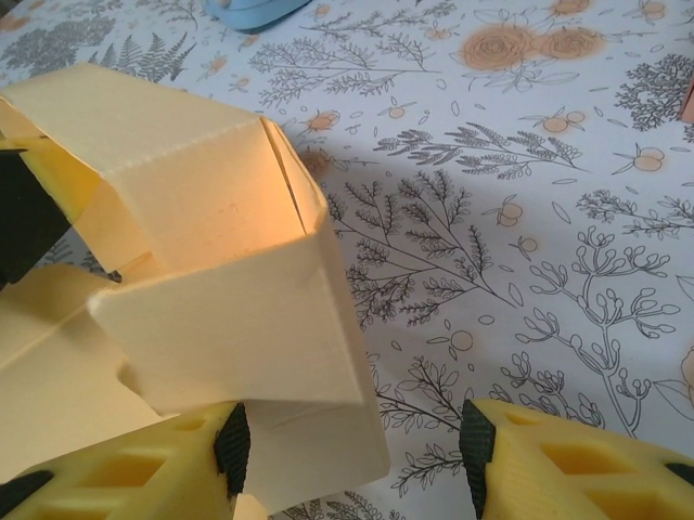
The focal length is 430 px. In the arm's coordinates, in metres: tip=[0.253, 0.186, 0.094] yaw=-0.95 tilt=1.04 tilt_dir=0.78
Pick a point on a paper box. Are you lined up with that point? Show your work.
Paper box: pixel (230, 308)
Where the gripper would land if it went straight down: (371, 434)
Error right in the image: about -0.015 m
Error up in the image: about 0.014 m
Image right, in the arm's axes = (cos(yaw), sin(yaw)) = (cos(-0.95), sin(-0.95)) = (0.582, -0.813)
Image up, in the arm's axes = (-sin(yaw), cos(yaw)) = (0.813, 0.582)
Move = error right * image right + error up * image up = -0.015 * (0.582, -0.813) + 0.014 * (0.813, 0.582) = (0.003, 0.020) m
New position = tip + move = (0.253, 0.186) + (0.003, 0.020) = (0.256, 0.206) m
Length of the move = sqrt(0.003^2 + 0.020^2) = 0.02022 m
Lined up (within 0.02 m)? 0.02022 >= 0.02, so no
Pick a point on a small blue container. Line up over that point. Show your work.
Small blue container: pixel (242, 15)
Where the gripper would land if it went straight down: (371, 434)
Error right in the image: about -0.097 m
Error up in the image: about 0.319 m
Image right, in the arm's axes = (cos(yaw), sin(yaw)) = (cos(-0.95), sin(-0.95)) = (0.582, -0.813)
Image up, in the arm's axes = (-sin(yaw), cos(yaw)) = (0.813, 0.582)
Move = error right * image right + error up * image up = -0.097 * (0.582, -0.813) + 0.319 * (0.813, 0.582) = (0.203, 0.265) m
New position = tip + move = (0.253, 0.186) + (0.203, 0.265) = (0.456, 0.451) m
Length of the move = sqrt(0.203^2 + 0.265^2) = 0.334 m
Lined up before moving (within 0.02 m)? 0.334 >= 0.02, so no
